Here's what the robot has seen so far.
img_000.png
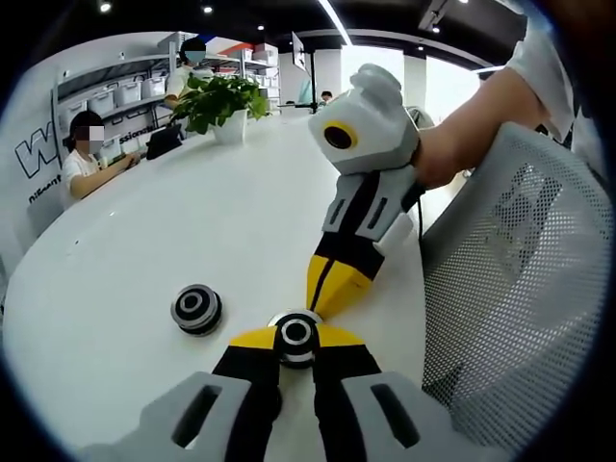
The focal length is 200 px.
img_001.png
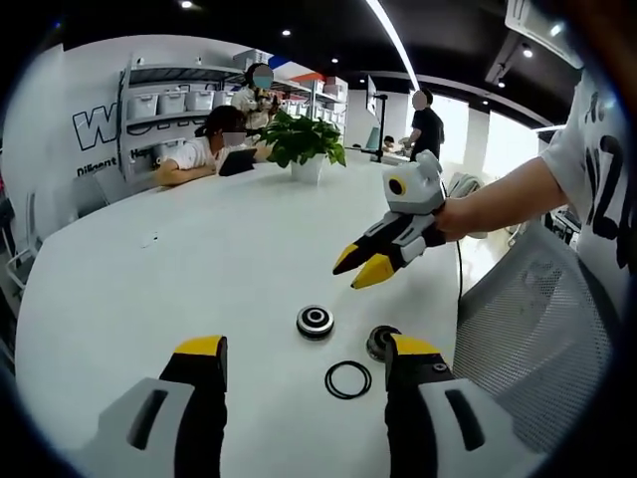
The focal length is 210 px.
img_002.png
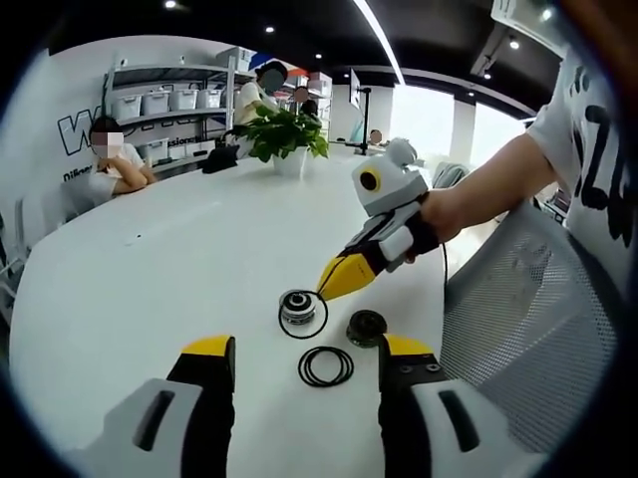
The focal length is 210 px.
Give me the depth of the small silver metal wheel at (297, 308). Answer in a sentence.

It's 8.8 in away.

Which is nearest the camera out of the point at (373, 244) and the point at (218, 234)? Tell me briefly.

Should be the point at (373, 244).

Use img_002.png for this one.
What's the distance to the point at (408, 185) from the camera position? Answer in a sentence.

It's 7.8 in away.

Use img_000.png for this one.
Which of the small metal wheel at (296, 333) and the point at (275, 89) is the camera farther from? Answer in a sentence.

My answer is the point at (275, 89).

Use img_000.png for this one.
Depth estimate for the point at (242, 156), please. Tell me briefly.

Roughly 20.3 in from the viewpoint.

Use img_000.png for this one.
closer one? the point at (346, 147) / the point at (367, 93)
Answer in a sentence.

The point at (367, 93) is the nearer one.

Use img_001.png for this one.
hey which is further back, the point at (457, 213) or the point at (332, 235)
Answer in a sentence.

The point at (332, 235) is further.

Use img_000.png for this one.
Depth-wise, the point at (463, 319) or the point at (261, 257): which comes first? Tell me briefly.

Closer: the point at (463, 319)

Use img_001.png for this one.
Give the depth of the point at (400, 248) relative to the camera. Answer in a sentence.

The depth is 8.7 in.

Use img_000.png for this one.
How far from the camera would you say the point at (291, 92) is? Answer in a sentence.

The camera is 167.4 in from the point at (291, 92).

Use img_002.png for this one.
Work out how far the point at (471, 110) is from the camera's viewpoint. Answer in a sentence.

The point at (471, 110) sits about 128.2 in away.

